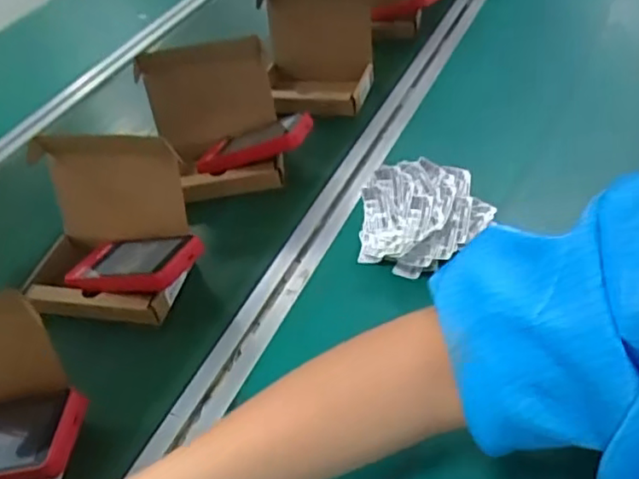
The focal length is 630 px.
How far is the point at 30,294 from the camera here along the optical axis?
22.17 inches

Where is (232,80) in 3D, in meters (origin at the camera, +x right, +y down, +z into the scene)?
(-0.097, -0.177, 0.704)

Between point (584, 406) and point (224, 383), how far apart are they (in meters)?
0.289

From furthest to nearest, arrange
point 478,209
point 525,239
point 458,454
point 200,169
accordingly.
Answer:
point 200,169 → point 478,209 → point 458,454 → point 525,239

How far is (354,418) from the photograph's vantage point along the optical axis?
13.61 inches

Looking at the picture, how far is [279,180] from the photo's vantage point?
67.6 cm

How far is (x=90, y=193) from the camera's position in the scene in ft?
1.949

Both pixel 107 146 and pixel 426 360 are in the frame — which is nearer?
pixel 426 360

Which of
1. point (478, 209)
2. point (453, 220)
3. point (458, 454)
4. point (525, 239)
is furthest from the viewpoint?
point (478, 209)

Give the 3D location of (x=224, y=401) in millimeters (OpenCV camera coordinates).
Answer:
(-74, 126, 494)

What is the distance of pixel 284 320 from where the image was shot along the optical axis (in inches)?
21.13

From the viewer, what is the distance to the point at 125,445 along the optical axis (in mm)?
467

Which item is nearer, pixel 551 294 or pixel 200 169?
pixel 551 294

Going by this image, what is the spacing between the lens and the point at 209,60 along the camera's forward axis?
2.279 ft

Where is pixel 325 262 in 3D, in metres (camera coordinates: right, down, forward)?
(0.005, 0.020, 0.573)

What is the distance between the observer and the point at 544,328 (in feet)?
0.938

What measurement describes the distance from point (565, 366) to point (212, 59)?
0.536 meters

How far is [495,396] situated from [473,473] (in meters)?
0.098

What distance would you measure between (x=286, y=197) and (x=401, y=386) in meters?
0.361

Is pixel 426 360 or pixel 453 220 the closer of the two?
pixel 426 360

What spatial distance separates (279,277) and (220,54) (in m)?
0.285

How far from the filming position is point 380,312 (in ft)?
1.771

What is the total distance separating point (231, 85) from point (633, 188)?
50.5cm
